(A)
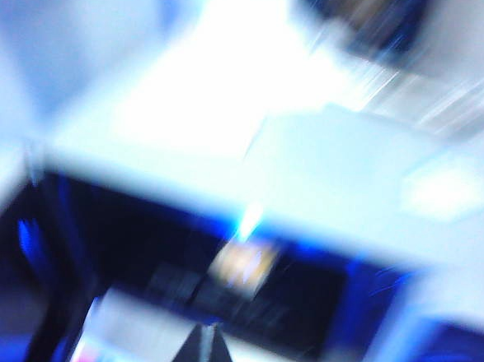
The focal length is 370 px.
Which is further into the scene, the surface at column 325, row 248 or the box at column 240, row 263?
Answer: the box at column 240, row 263
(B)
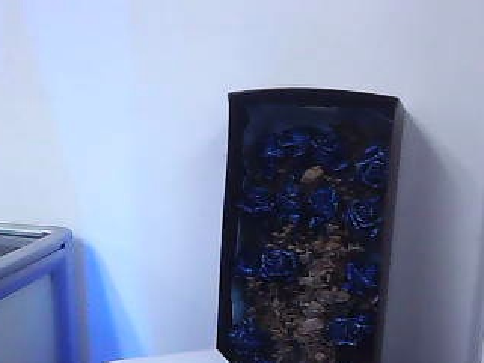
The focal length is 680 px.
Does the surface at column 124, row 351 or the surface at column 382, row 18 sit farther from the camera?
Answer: the surface at column 124, row 351
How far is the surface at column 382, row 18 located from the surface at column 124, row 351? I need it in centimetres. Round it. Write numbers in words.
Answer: sixty-four centimetres
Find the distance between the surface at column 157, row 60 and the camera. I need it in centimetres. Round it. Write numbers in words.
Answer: one hundred one centimetres
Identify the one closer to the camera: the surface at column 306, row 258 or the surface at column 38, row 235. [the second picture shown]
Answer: the surface at column 306, row 258
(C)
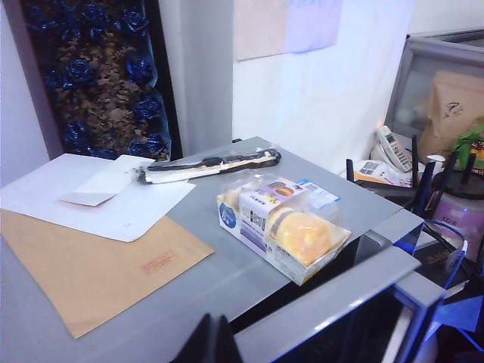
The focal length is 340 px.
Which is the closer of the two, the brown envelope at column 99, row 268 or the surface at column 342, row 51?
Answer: the brown envelope at column 99, row 268
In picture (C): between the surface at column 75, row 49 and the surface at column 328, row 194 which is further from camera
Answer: the surface at column 75, row 49
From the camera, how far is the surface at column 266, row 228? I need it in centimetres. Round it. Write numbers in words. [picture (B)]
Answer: ninety-two centimetres
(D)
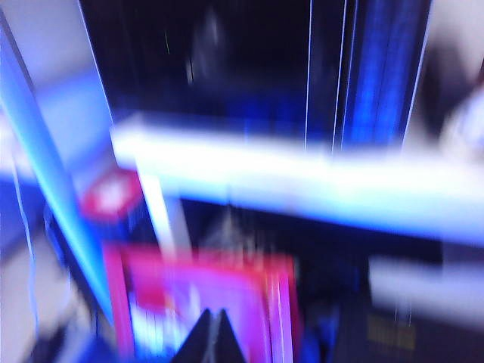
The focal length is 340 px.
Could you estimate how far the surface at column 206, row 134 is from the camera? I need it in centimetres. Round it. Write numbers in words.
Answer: fifty-six centimetres
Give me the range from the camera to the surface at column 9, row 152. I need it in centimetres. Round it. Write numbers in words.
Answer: sixty-eight centimetres
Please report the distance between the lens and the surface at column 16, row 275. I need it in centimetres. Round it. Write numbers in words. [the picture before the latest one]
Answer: thirty-two centimetres
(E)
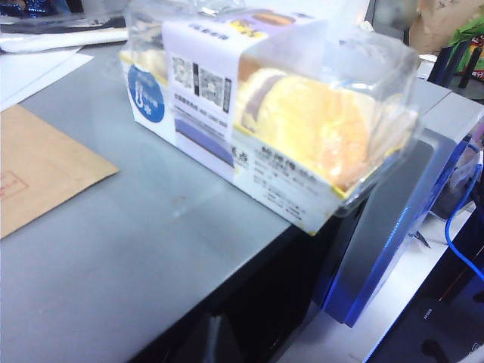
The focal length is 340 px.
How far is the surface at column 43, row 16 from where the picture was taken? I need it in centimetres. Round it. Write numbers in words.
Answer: forty-one centimetres
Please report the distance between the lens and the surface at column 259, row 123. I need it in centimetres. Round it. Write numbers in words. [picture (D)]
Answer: fifty-three centimetres
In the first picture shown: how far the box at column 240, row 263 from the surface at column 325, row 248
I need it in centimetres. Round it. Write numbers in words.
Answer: twenty-three centimetres
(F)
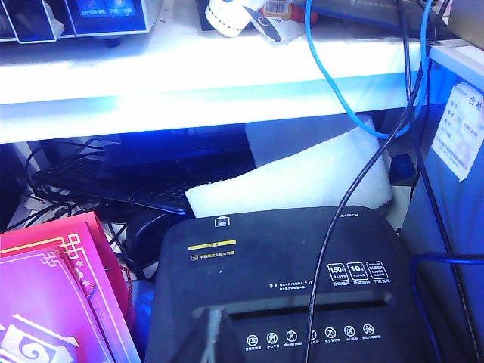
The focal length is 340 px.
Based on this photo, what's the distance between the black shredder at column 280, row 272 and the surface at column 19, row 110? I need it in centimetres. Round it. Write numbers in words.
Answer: thirty-seven centimetres
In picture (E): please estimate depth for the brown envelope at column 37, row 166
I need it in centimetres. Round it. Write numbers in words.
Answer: sixteen centimetres
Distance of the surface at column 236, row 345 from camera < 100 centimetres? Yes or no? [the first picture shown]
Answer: yes
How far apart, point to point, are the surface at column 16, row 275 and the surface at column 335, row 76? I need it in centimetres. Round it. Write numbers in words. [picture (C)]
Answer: seventy-six centimetres
